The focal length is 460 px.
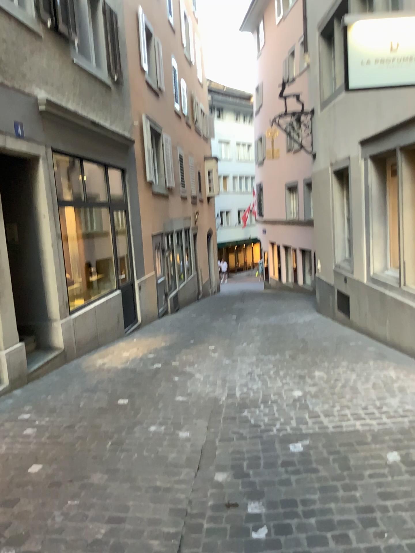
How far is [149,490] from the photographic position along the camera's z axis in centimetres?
254

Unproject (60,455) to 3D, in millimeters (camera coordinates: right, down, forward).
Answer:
(-962, 1222, 3014)

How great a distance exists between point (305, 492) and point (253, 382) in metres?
2.05

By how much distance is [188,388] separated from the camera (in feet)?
14.3

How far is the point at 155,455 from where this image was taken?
296cm

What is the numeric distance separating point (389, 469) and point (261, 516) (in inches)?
33.1

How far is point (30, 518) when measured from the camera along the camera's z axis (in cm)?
230

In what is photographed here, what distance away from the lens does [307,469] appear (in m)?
2.66

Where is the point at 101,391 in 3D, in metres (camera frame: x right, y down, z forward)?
(-1.00, 1.15, 4.36)

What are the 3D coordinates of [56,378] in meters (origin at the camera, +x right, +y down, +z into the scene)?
(-1.62, 1.16, 4.92)

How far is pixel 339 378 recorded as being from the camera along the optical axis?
14.3 ft

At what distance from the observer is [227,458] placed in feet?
9.48

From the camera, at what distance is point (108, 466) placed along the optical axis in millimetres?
2836

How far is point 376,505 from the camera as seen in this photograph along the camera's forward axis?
2246 millimetres

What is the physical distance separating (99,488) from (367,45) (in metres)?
3.82
